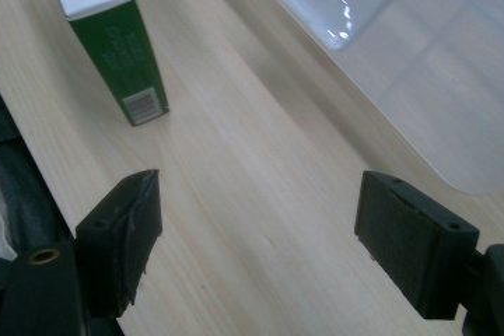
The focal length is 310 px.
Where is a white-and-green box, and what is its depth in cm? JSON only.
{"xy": [105, 20], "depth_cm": 11.9}
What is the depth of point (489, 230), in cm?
19.4
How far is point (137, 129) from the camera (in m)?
0.204
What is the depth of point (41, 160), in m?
0.193
